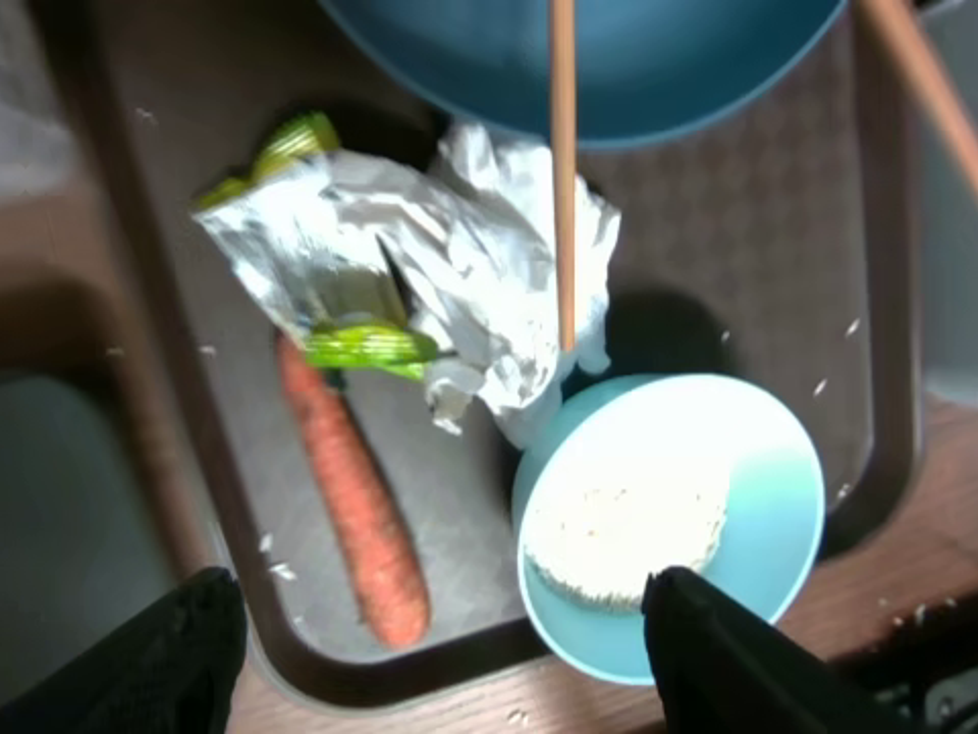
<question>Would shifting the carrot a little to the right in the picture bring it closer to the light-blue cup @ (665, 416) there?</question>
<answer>yes</answer>
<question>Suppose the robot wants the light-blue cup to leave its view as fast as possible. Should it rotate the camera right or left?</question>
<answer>left</answer>
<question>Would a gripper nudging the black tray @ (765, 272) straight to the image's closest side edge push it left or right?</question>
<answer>right</answer>
